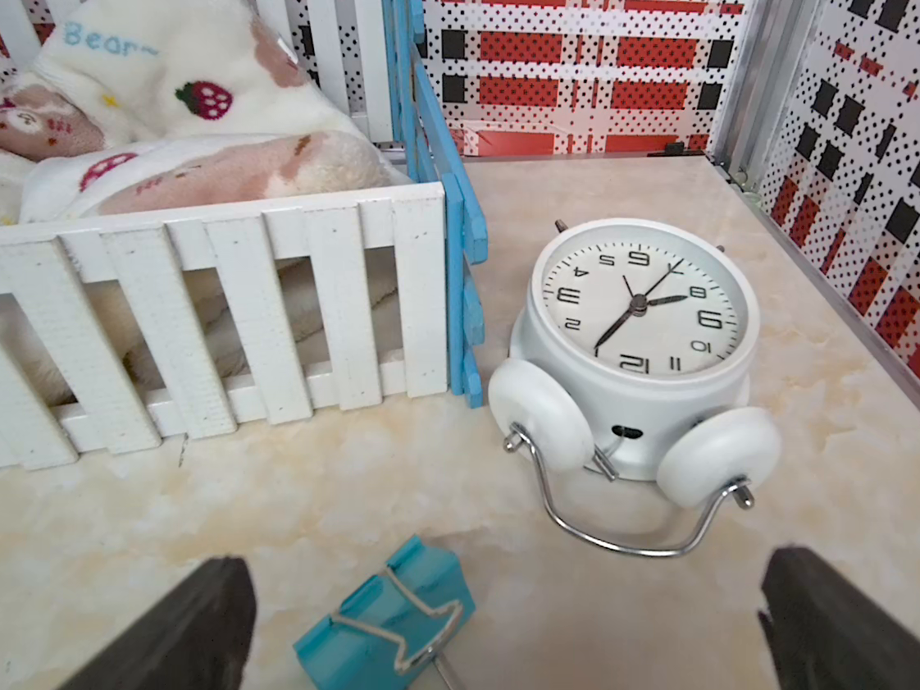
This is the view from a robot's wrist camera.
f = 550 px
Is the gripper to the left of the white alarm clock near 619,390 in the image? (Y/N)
Y
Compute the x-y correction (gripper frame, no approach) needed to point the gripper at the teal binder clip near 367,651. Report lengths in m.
0.040 metres to the left; 0.076 metres down
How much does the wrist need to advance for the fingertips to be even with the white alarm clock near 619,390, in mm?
112 millimetres
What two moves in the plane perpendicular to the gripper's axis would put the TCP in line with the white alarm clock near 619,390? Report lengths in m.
0.045 metres to the right; 0.043 metres down
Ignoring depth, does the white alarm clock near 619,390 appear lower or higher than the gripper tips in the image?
higher
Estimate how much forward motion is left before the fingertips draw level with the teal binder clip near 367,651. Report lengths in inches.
1.5 inches
